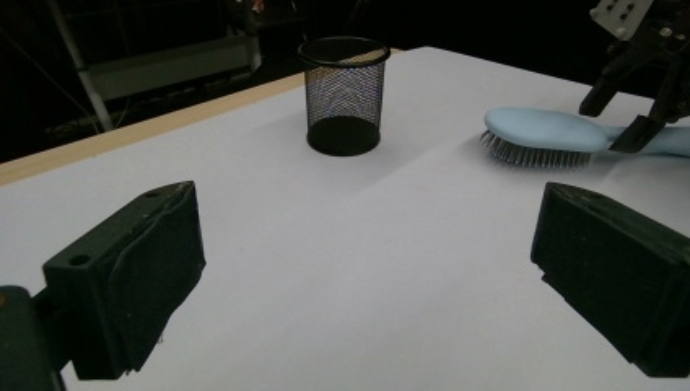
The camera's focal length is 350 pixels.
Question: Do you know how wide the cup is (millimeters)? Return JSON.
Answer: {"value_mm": 74}

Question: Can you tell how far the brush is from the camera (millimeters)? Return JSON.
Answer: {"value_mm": 336}

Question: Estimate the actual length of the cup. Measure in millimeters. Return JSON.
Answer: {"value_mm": 128}

